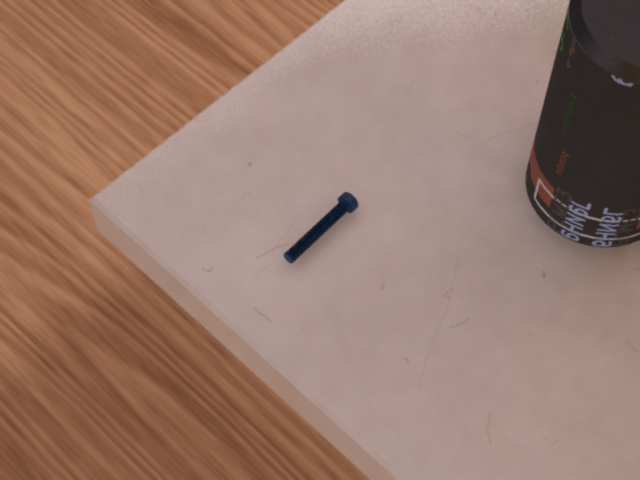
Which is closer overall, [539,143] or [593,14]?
[593,14]

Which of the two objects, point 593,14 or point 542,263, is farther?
point 542,263

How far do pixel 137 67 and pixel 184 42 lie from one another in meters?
0.064

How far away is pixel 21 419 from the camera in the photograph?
1192mm

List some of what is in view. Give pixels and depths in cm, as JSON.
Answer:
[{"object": "bolt", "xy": [322, 226], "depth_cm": 54.8}]

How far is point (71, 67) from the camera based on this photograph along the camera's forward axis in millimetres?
1417

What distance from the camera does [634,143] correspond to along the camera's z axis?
1.571 ft

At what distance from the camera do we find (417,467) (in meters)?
0.497

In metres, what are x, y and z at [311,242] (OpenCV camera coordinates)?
(-0.004, 0.001, 0.546)

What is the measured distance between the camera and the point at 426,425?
19.93 inches

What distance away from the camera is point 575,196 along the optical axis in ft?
1.710

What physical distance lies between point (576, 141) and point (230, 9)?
1.018 metres

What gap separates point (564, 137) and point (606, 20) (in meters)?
0.058

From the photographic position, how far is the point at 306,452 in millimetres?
1175

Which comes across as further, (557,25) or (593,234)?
(557,25)

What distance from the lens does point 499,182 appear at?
1.865 feet

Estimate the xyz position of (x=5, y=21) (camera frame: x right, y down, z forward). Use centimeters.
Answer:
(-37.1, -25.8, 145.3)

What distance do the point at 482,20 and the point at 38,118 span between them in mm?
858
